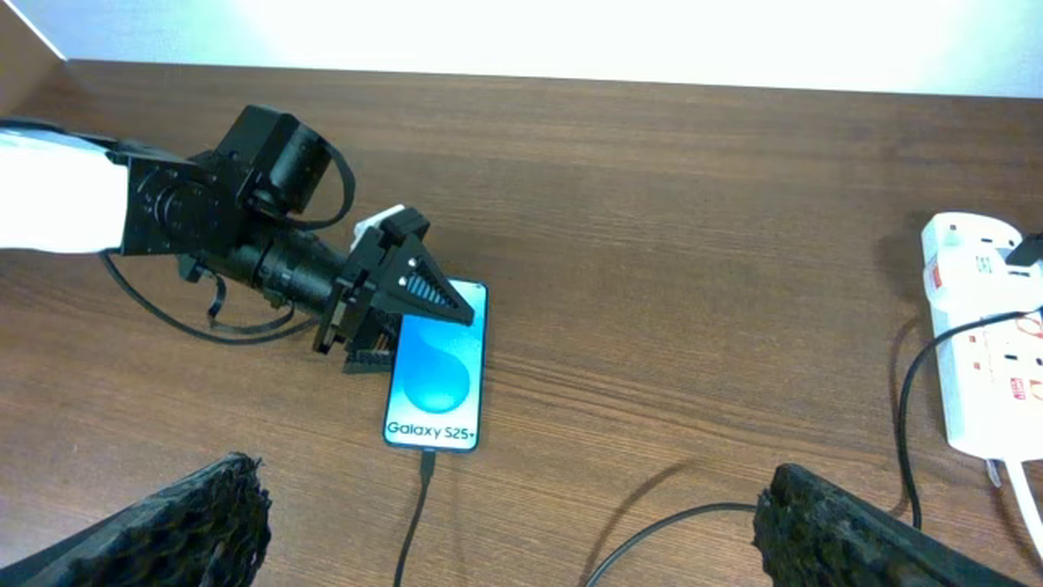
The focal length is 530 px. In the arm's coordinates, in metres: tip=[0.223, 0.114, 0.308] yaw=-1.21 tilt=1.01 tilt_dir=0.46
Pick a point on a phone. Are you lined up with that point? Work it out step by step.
Phone: pixel (414, 426)
Going straight down, the gripper lands: below the picture
Error right in the picture ≈ -0.124 m
Error up in the picture ≈ 0.113 m
Picture right, in the arm's axes = (cos(yaw), sin(yaw)) = (cos(-1.21), sin(-1.21)) = (0.353, -0.936)
Picture up, in the arm's axes = (-sin(yaw), cos(yaw)) = (0.936, 0.353)
Move = error right * picture right + error up * picture up = -0.124 * (0.353, -0.936) + 0.113 * (0.936, 0.353) = (0.062, 0.156) m
New position = tip + move = (0.223, 0.114) + (0.062, 0.156) = (0.285, 0.270) m
Distance to move = sqrt(0.062^2 + 0.156^2) = 0.168 m
Lined up (within 0.02 m)? 0.168 >= 0.02, so no
